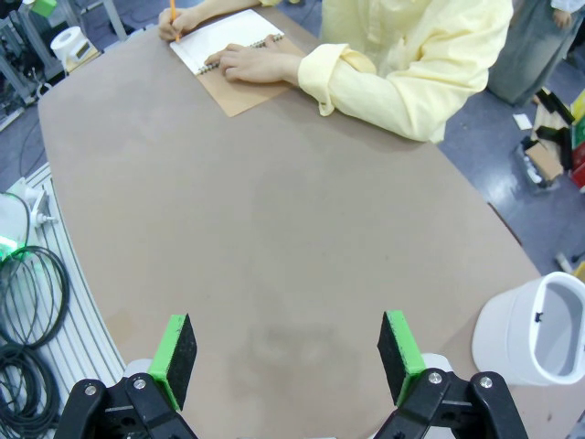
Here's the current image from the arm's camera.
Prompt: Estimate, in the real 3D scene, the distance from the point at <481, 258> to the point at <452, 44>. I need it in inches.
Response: Somewhere around 13.3 inches.

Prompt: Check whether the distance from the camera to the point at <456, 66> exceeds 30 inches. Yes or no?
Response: No

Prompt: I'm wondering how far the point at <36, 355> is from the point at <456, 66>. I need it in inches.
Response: Approximately 36.9 inches.

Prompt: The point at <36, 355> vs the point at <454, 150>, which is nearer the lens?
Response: Should be the point at <36, 355>.

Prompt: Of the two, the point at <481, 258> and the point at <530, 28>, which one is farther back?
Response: That's the point at <530, 28>.

